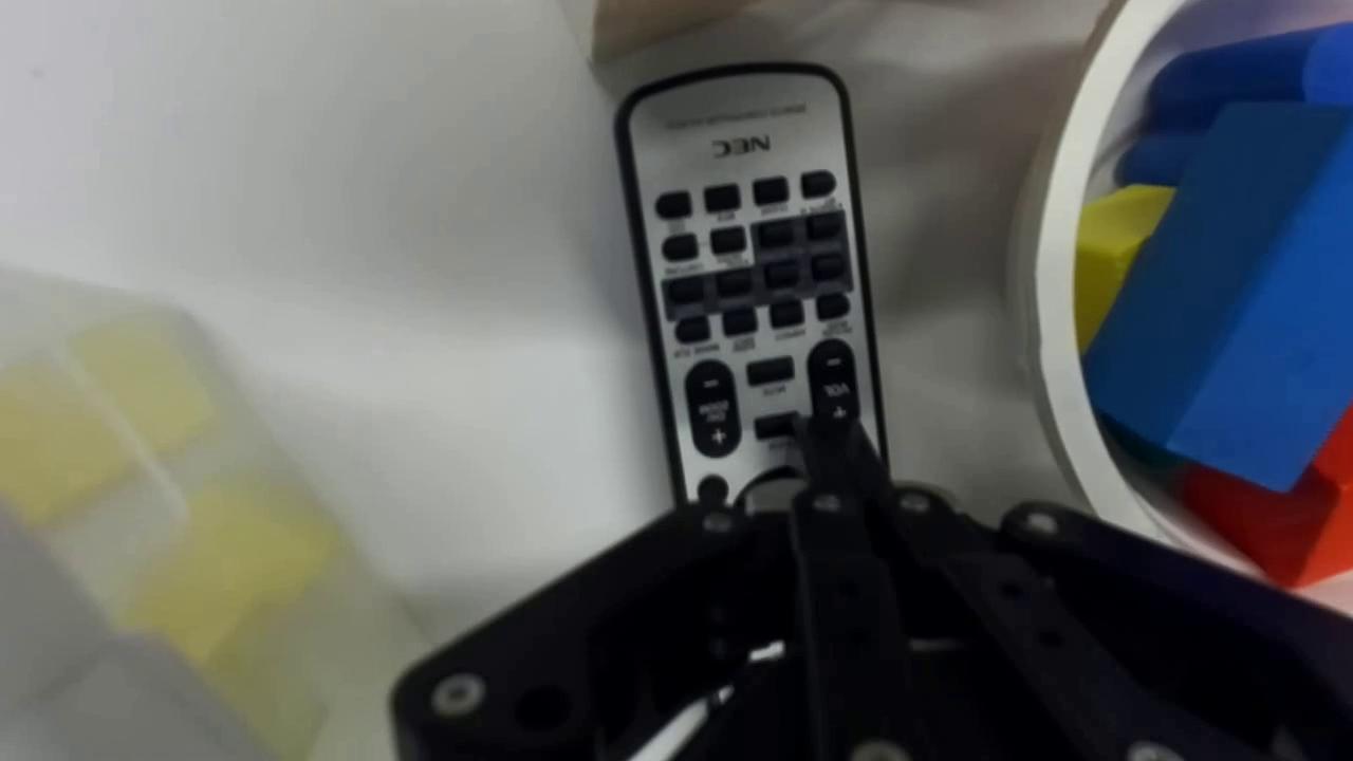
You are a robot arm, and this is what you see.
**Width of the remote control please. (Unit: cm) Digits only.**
5.3

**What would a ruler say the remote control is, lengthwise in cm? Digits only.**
9.4

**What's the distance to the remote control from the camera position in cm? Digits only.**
17.2

